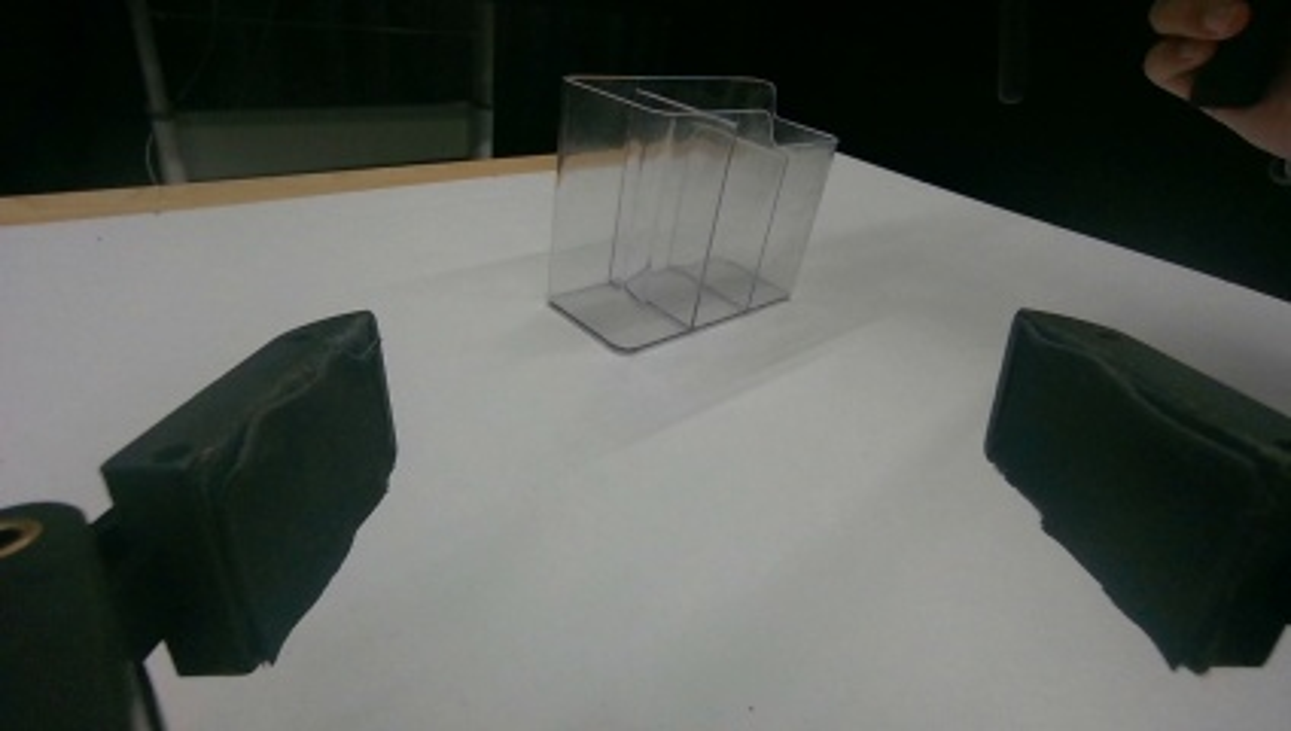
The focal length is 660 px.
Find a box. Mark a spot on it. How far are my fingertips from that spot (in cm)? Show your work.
Where the fingertips would meet: pixel (704, 377), depth ≈ 11.2 cm
Box: pixel (689, 208), depth ≈ 26.8 cm
Ahead = object depth - fingertip depth = 26.8 - 11.2 = 15.6 cm
Right of the fingertips ≈ 0.8 cm
Down from the fingertips ≈ -6.6 cm
Distance = √(ahead² + right² + down²) = √(15.6² + 0.8² + (-6.6)²) = 17.0 cm
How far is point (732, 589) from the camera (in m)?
0.19
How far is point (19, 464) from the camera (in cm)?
18.7
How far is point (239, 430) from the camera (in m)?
0.06
